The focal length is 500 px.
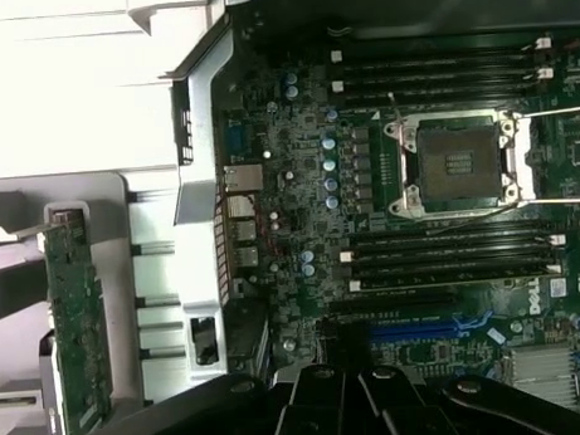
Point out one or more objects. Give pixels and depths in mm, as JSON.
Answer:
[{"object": "gpu", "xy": [77, 319], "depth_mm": 319}, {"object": "open CPU socket", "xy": [458, 164], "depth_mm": 341}]

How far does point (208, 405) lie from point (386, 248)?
0.26 m

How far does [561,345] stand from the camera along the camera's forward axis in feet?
1.15

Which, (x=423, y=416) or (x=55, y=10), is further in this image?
(x=55, y=10)

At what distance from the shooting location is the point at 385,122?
34.2 centimetres

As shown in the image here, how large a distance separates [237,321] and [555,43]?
28.1 cm

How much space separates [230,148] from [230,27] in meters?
0.13

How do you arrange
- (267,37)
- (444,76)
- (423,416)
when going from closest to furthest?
(423,416), (267,37), (444,76)

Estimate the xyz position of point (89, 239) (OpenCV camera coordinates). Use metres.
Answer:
(-0.132, 0.014, 0.334)

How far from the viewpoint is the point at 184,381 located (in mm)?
382

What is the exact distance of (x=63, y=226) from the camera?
1.008 feet

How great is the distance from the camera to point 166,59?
0.661 ft

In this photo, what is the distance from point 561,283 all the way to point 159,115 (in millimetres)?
317

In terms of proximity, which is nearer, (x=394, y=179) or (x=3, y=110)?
(x=394, y=179)

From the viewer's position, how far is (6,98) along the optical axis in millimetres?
370

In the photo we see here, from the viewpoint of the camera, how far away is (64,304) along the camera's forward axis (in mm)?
305

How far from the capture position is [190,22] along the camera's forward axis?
0.20 m

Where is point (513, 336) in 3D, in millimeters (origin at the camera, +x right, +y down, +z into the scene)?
(161, 85, 352)
